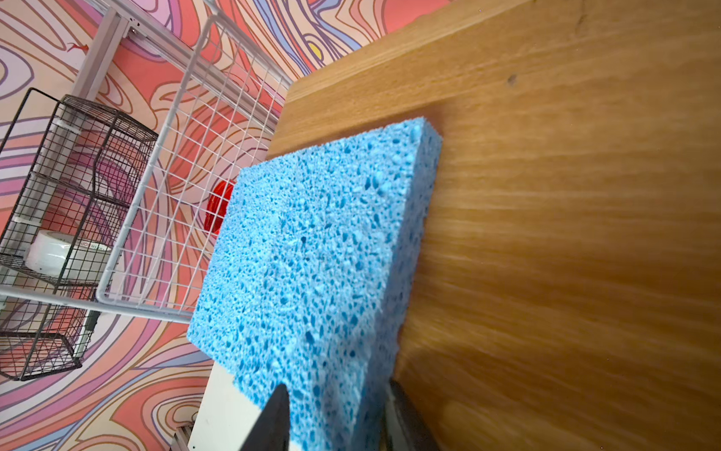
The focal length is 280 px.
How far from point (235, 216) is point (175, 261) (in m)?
0.519

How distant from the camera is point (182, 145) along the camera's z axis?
0.582m

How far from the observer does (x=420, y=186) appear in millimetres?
111

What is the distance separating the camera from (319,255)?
12.2 cm

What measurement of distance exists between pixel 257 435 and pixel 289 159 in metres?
0.135

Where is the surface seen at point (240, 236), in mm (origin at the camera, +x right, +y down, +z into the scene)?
(-79, 7, 178)

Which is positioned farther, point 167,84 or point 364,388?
point 167,84

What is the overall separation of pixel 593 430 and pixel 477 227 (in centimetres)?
5.6

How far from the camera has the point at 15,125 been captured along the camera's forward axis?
397 mm

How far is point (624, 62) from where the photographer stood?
0.304ft

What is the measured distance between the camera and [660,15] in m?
0.092

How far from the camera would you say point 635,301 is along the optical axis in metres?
0.074

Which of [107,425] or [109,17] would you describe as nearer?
[109,17]

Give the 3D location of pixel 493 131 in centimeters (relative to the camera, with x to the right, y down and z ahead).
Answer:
(4.7, -3.2, 11.0)

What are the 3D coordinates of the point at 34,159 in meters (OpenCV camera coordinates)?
(-0.503, -0.096, 0.392)

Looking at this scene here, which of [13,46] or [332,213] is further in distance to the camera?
[13,46]

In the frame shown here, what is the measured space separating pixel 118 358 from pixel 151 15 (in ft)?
2.063

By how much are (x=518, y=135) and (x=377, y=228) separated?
56 millimetres

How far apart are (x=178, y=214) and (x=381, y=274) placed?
63.8 cm

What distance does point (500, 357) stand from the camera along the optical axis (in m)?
0.085

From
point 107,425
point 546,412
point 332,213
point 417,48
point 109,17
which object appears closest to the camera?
point 546,412

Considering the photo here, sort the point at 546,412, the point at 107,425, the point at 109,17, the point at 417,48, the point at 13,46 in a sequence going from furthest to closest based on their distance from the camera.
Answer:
the point at 107,425, the point at 109,17, the point at 13,46, the point at 417,48, the point at 546,412

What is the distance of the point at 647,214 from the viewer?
0.078m
